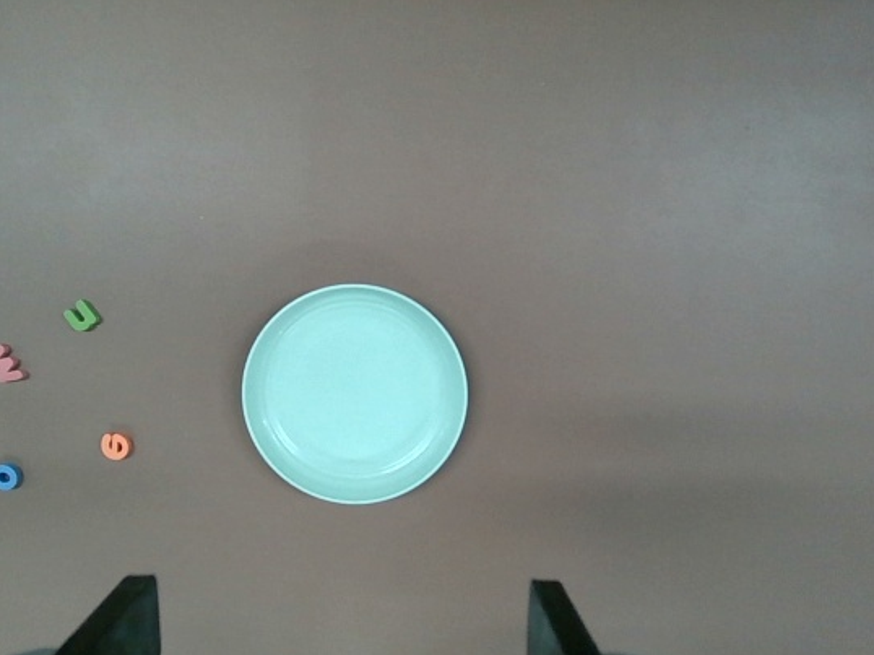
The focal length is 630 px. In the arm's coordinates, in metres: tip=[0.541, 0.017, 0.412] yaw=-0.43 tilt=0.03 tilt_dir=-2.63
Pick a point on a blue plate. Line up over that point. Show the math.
Blue plate: at (356, 374)
Spot straight below the gripper: (383, 365)
Offset right in the image ≈ -0.025 m
Offset up in the image ≈ -0.007 m
Image right, in the arm's axes = (cos(yaw), sin(yaw)) = (cos(-0.43), sin(-0.43)) = (0.909, -0.417)
Image up, in the arm's axes = (-sin(yaw), cos(yaw)) = (0.417, 0.909)
Move = offset right * image right + offset up * image up = -0.025 * (0.909, -0.417) + (-0.007) * (0.417, 0.909) = (-0.026, 0.004) m
Goal = tip + move = (0.541, 0.017) + (-0.026, 0.004) = (0.515, 0.021) m
Distance to move = sqrt((-0.026)^2 + 0.004^2) = 0.026 m
Lined up to begin with (within 0.02 m)? 0.026 >= 0.02, so no
